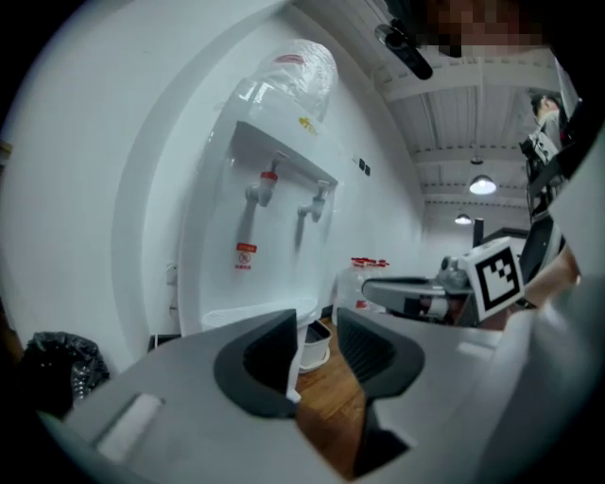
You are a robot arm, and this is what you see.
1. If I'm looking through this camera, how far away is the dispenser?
25.3 centimeters.
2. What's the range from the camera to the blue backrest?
No blue backrest visible.
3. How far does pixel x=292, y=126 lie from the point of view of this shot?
20.6 centimeters.
